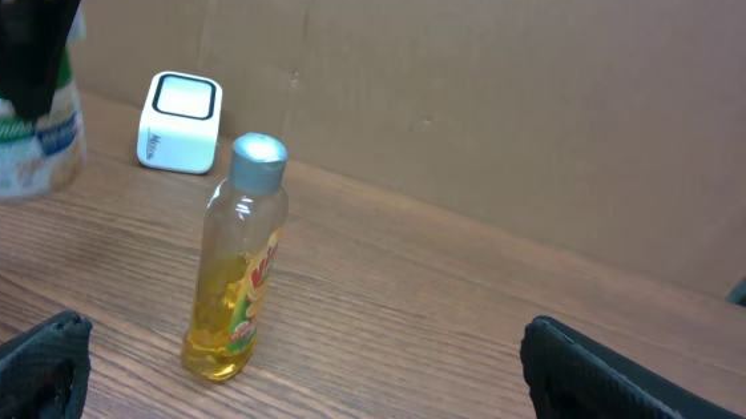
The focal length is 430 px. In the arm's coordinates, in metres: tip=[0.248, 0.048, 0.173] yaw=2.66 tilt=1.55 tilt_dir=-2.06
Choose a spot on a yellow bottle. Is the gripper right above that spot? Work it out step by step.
Yellow bottle: at (248, 205)
Going straight down, the gripper lands: below the image
Offset right in the image ≈ -0.028 m
Offset up in the image ≈ 0.139 m
Image right, in the arm's axes = (cos(yaw), sin(yaw)) = (cos(2.66), sin(2.66)) = (-0.886, 0.463)
Image up, in the arm's axes = (-sin(yaw), cos(yaw)) = (-0.463, -0.886)
Move = offset right · image right + offset up · image up = -0.028 · (-0.886, 0.463) + 0.139 · (-0.463, -0.886) = (-0.040, -0.136) m
Target = tip + move = (0.248, 0.048) + (-0.040, -0.136) = (0.208, -0.088) m
Distance to move = √((-0.040)² + (-0.136)²) = 0.142 m
Lined up (within 0.02 m)? 0.142 ≥ 0.02, so no
